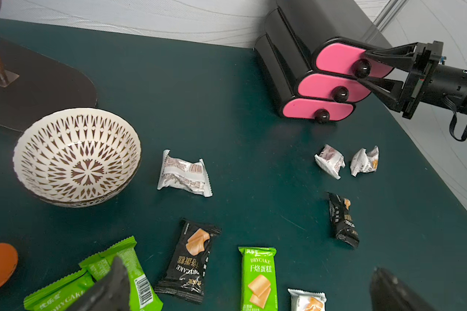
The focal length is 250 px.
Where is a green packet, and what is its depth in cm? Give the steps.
Pixel: (259, 296)
Edge pixels: (241, 287), (276, 287)
Apparent size = 276 − 241 = 35 px
Physical size ≈ 4.2 cm
Depth = focal length × physical size ÷ apparent size = 250 × 4.2 ÷ 35 = 30.0 cm
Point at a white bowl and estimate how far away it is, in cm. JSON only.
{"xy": [77, 152], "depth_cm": 29.7}
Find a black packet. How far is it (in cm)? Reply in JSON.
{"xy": [183, 281], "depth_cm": 26.7}
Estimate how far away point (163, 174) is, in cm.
31.4
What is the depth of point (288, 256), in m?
0.344
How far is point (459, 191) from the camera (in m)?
0.612
